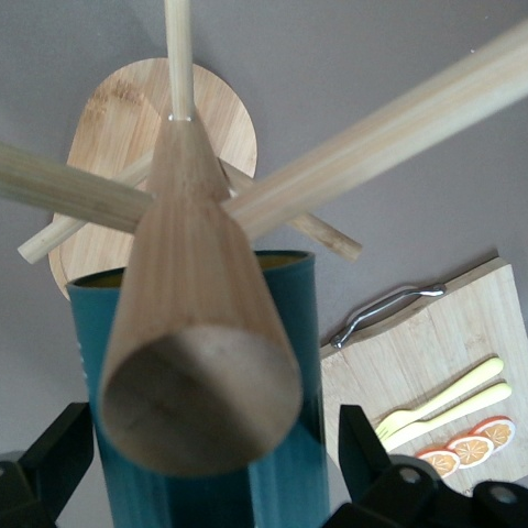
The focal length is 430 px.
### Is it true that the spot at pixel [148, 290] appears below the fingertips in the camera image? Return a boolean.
False

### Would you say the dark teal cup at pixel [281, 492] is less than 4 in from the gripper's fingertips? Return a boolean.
True

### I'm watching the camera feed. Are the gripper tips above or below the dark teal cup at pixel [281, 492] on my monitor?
Above

